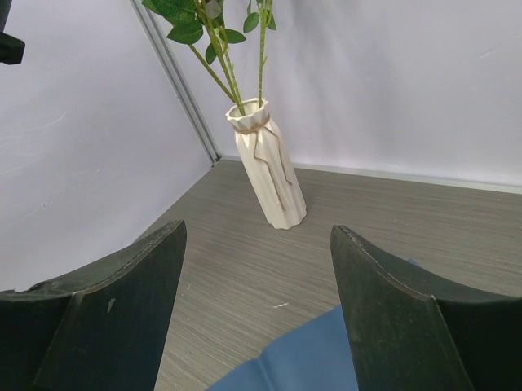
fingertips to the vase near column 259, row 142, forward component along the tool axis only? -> Roughly 302 mm.
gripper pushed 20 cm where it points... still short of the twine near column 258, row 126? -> Yep.
